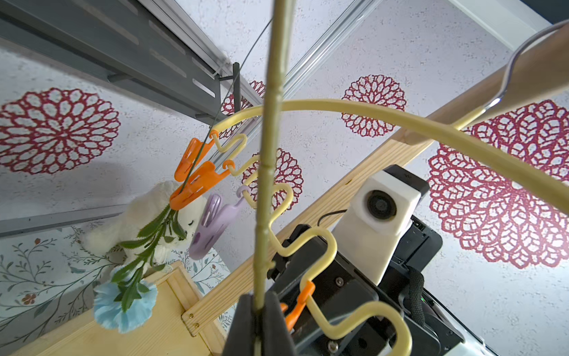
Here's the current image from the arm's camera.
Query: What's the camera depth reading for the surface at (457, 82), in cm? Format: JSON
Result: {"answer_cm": 65}
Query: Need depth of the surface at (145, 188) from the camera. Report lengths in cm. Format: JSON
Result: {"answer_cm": 60}
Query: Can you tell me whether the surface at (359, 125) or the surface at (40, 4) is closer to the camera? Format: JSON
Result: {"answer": "surface at (40, 4)"}
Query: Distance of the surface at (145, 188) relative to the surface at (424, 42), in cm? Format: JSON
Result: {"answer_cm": 85}
